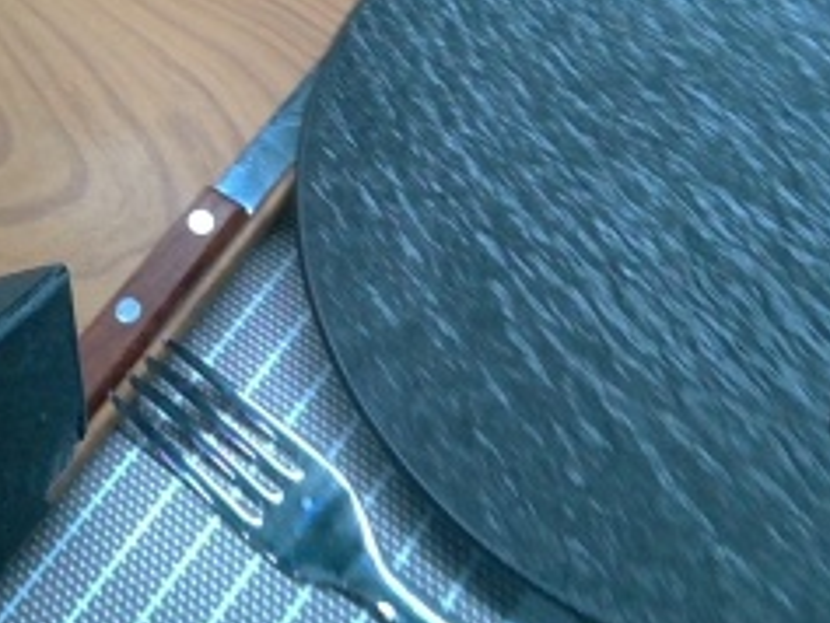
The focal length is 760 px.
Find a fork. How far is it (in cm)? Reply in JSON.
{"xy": [285, 498], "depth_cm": 16.7}
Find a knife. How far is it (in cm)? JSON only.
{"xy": [229, 215], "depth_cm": 18.8}
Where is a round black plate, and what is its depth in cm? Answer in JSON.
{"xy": [726, 75], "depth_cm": 19.1}
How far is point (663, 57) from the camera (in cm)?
19.4
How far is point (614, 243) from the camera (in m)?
0.174
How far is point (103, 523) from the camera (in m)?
0.168
